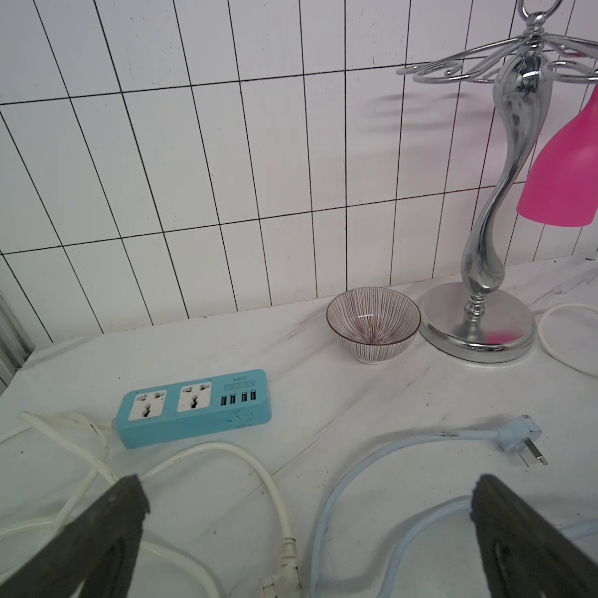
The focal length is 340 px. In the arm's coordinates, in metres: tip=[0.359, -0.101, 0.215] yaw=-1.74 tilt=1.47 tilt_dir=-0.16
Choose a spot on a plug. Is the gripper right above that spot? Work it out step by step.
Plug: pixel (521, 432)
Where the gripper would land: below the image
Gap right in the image ≈ 0.197 m
Gap up in the image ≈ 0.150 m
Image right, in the arm's axes = (cos(yaw), sin(yaw)) = (cos(-1.74), sin(-1.74)) = (-0.168, -0.986)
Image up, in the arm's axes = (-sin(yaw), cos(yaw)) = (0.986, -0.168)
Move = gap right × image right + gap up × image up = 0.197 × (-0.168, -0.986) + 0.150 × (0.986, -0.168) = (0.115, -0.219) m
Target = tip + move = (0.359, -0.101) + (0.115, -0.219) = (0.474, -0.320) m
Distance to move = √(0.115² + (-0.219)²) = 0.247 m
Lined up (within 0.02 m)? 0.247 ≥ 0.02, so no
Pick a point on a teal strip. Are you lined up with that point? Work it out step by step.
Teal strip: pixel (192, 406)
Where the gripper would land: below the image
Gap right in the image ≈ -0.119 m
Gap up in the image ≈ 0.182 m
Image right, in the arm's axes = (cos(yaw), sin(yaw)) = (cos(-1.74), sin(-1.74)) = (-0.168, -0.986)
Image up, in the arm's axes = (-sin(yaw), cos(yaw)) = (0.986, -0.168)
Move = gap right × image right + gap up × image up = -0.119 × (-0.168, -0.986) + 0.182 × (0.986, -0.168) = (0.199, 0.087) m
Target = tip + move = (0.359, -0.101) + (0.199, 0.087) = (0.558, -0.014) m
Distance to move = √(0.199² + 0.087²) = 0.217 m
Lined up (within 0.02 m)? 0.217 ≥ 0.02, so no
